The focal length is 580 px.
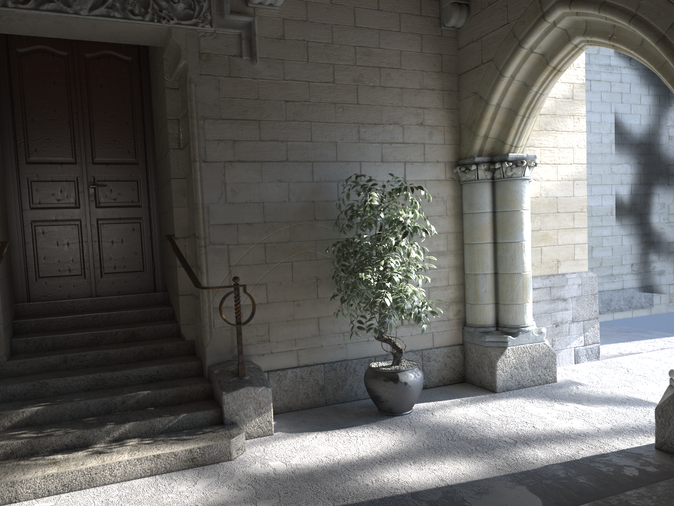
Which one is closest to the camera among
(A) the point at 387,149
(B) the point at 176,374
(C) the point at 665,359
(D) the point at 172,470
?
(D) the point at 172,470

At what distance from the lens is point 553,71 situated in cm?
385

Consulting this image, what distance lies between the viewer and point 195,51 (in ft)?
12.1

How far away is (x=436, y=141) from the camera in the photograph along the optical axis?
4423mm

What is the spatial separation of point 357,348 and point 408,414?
633 millimetres

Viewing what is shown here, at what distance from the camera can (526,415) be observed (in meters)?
3.73

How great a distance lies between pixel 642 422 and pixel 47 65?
4810mm

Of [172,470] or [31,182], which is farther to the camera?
[31,182]

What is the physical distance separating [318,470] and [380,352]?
4.77 feet

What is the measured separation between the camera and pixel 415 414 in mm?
3851

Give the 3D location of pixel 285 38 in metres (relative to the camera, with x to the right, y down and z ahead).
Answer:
(-0.35, -1.62, 3.91)

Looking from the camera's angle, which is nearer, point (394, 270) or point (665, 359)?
point (394, 270)

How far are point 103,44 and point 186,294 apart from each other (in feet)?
6.99

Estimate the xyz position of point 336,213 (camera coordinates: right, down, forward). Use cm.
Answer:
(-1, -47, 412)

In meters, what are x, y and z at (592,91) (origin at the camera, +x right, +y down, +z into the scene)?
(3.31, -2.45, 7.58)

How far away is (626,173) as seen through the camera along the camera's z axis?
5.32m

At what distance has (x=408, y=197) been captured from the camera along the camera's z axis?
4024 millimetres

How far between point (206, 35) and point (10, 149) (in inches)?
70.8

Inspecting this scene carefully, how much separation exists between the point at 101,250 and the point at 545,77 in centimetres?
353

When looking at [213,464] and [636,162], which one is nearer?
[213,464]

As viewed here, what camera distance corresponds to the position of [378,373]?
380 cm

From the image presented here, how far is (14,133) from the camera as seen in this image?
4.35 m

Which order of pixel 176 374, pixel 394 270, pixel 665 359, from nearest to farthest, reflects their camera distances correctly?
pixel 394 270, pixel 176 374, pixel 665 359
